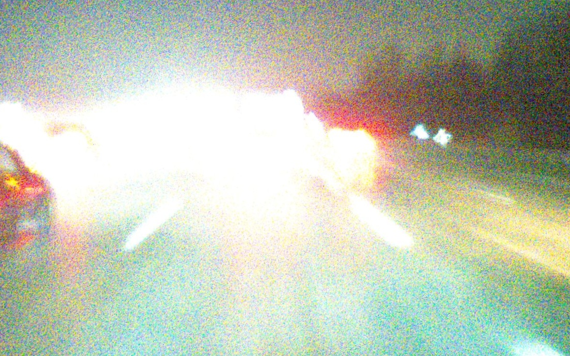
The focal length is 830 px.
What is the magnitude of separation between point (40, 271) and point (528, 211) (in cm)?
1029

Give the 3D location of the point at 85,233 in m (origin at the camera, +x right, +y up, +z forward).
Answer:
(-2.86, -0.77, 12.09)

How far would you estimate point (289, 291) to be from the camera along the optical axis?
26.4ft

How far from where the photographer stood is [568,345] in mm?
5959

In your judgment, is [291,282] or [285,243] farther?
[285,243]

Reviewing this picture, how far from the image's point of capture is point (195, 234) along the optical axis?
40.4 feet

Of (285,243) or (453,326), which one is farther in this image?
(285,243)

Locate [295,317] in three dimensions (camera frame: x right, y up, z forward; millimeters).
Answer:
(89, -1087, 6893)

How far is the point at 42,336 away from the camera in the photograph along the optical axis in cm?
620

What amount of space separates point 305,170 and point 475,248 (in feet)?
36.3

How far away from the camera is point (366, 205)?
17.0 metres

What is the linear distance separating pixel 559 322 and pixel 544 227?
686 centimetres

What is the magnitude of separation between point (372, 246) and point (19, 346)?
19.1ft

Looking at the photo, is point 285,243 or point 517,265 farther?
point 285,243

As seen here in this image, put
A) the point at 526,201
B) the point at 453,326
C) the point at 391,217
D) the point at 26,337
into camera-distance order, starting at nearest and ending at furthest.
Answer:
the point at 26,337 → the point at 453,326 → the point at 391,217 → the point at 526,201

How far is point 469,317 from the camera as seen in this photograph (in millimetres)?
6766

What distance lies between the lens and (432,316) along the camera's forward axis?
22.8ft

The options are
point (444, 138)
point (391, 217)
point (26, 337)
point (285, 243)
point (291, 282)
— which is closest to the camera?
point (26, 337)

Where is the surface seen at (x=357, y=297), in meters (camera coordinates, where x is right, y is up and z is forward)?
(0.66, -1.03, 7.63)

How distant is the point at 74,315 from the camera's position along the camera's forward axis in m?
6.97

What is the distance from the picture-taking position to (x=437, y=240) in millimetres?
11632

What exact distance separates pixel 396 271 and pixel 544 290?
1.63 metres

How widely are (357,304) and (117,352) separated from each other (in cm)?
238
